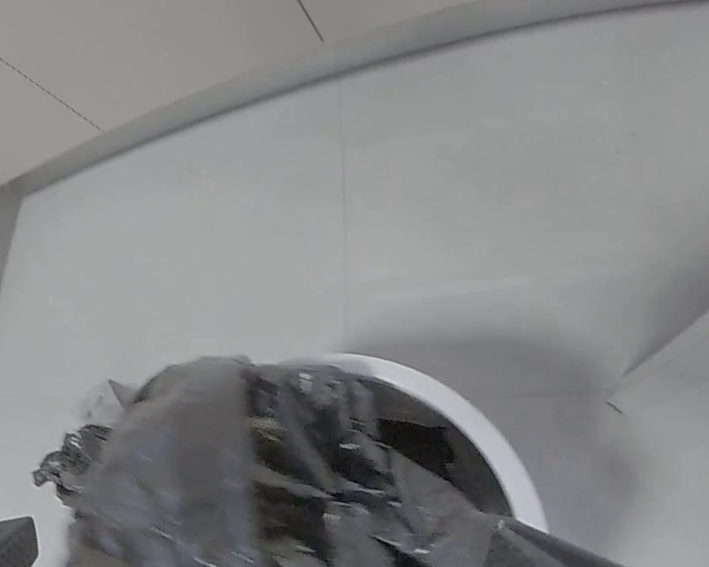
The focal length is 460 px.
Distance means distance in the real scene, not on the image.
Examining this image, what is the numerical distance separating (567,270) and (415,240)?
16.3 cm

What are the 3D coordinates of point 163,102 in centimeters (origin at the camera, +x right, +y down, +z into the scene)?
(-24.9, -25.0, 56.7)

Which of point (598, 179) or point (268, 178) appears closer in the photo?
point (598, 179)

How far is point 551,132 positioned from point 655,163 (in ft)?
0.388

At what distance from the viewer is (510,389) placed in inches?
17.39

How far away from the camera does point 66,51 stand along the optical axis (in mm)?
452

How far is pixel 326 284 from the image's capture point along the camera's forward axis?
0.544 metres

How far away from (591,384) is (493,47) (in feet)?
1.382

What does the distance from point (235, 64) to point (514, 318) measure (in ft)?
1.399

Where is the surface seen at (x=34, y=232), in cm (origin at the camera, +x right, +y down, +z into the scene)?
(-64.6, -11.1, 79.4)

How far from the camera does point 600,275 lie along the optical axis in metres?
0.446

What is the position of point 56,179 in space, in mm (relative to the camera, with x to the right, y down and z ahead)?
(-606, -224, 810)

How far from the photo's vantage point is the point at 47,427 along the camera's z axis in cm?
63.3

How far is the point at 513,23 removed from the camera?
54.7cm

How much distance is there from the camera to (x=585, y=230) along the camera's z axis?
0.464m

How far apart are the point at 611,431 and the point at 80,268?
2.651 ft

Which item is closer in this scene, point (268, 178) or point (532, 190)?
point (532, 190)

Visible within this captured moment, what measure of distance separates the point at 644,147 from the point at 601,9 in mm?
202

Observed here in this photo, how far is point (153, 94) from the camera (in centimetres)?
54.9

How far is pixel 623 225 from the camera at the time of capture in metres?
0.452
